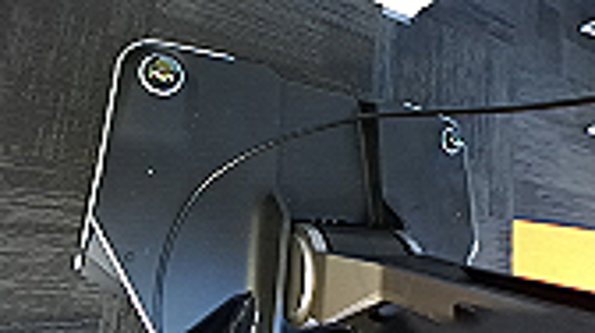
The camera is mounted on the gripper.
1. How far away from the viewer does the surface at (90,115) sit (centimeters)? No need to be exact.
It's 62 centimeters away.
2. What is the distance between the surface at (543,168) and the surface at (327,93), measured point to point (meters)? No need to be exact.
That's roughly 1.16 meters.
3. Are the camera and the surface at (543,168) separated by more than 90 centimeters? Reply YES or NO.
YES
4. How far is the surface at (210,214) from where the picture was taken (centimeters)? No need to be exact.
Maybe 41 centimeters.
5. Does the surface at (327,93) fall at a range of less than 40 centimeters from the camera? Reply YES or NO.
NO
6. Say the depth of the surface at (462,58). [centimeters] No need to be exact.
It's about 112 centimeters away.
